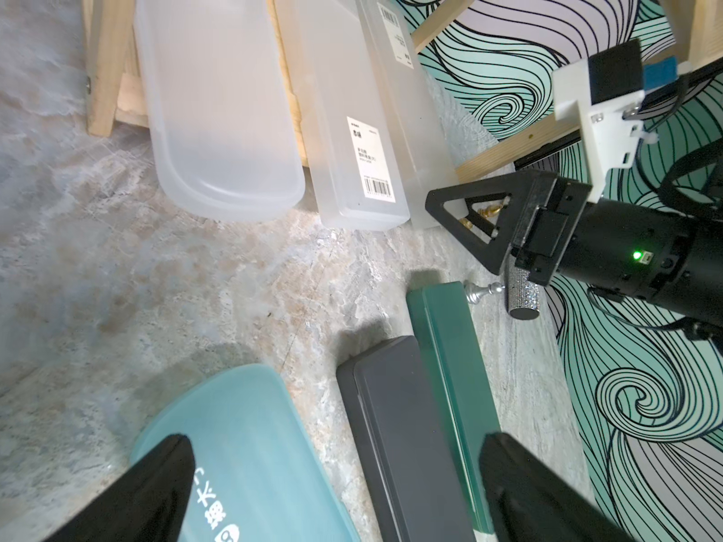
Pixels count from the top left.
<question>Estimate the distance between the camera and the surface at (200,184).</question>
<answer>About 0.129 metres from the camera.</answer>
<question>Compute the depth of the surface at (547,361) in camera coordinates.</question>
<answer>Roughly 0.542 metres.</answer>
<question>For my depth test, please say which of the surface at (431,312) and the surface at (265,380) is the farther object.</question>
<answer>The surface at (431,312) is more distant.</answer>
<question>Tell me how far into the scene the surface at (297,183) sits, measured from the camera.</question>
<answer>About 0.169 metres.</answer>
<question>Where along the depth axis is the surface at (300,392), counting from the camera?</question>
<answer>Looks like 0.186 metres.</answer>
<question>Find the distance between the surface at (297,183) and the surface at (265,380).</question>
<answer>Around 0.101 metres, point to point.</answer>
